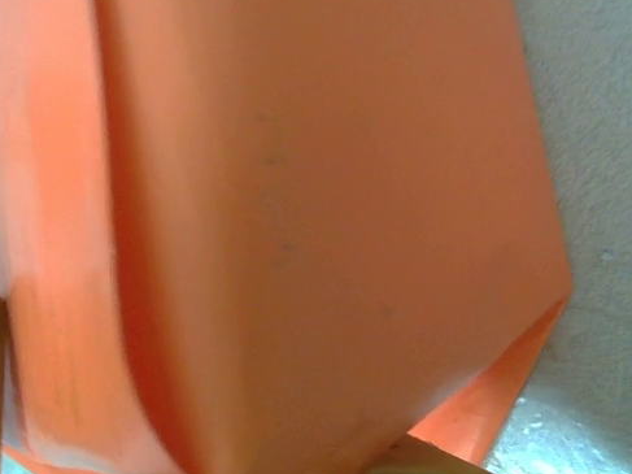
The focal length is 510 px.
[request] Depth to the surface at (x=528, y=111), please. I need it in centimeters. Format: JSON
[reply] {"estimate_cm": 8.1}
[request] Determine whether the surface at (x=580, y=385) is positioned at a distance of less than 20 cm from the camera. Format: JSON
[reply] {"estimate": true}
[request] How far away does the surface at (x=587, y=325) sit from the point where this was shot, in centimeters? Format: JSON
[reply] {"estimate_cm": 8.8}
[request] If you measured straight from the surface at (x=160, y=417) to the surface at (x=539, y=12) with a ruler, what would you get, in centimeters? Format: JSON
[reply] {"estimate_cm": 8.7}
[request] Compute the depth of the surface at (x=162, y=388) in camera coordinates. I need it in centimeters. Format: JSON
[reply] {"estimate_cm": 5.4}
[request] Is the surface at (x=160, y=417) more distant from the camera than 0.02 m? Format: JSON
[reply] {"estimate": true}
